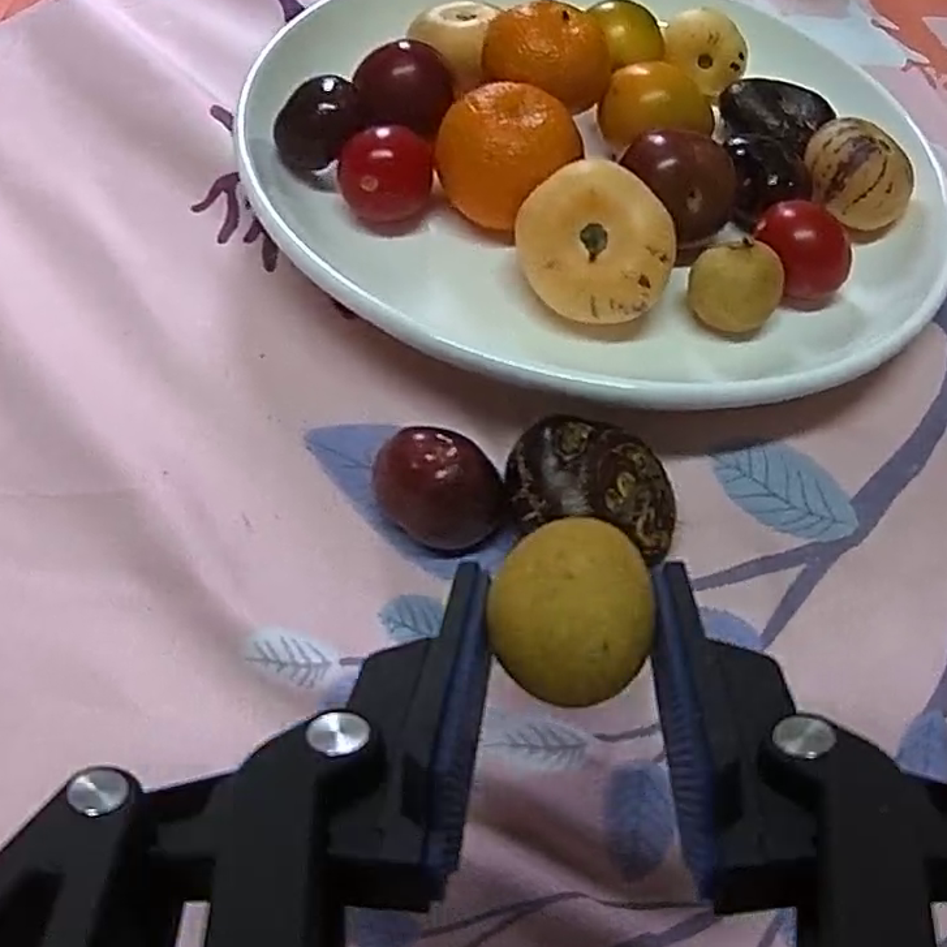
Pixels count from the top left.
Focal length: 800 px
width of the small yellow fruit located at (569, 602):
2.4 centimetres.
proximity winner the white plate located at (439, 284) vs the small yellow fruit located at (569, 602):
The small yellow fruit.
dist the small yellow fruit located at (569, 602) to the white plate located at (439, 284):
14.8 centimetres.
